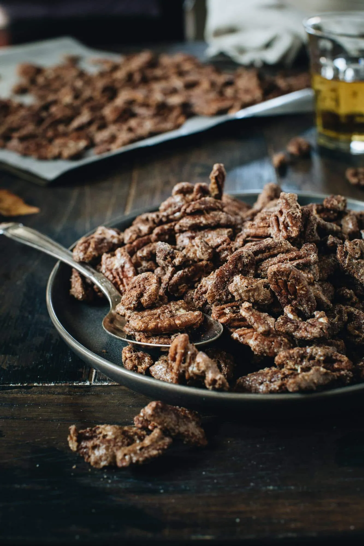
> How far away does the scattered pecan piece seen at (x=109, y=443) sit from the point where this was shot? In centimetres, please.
28.7 cm
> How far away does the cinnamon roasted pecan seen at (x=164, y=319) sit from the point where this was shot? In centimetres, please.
31.3 cm
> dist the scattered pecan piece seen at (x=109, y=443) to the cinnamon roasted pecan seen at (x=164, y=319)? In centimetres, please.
5.3 cm
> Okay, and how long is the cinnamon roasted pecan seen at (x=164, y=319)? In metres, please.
0.028 m
